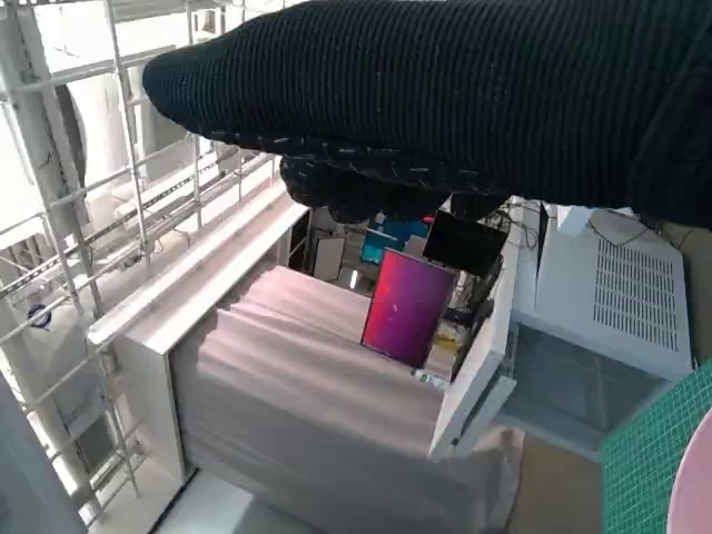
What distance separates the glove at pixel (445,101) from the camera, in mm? 70 millimetres
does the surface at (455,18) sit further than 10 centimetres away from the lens No
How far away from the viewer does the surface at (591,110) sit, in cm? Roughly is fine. 6 centimetres
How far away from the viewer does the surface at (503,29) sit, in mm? 67 millimetres
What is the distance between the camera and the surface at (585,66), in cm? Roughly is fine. 6 centimetres
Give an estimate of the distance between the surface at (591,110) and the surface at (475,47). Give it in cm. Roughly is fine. 2 centimetres
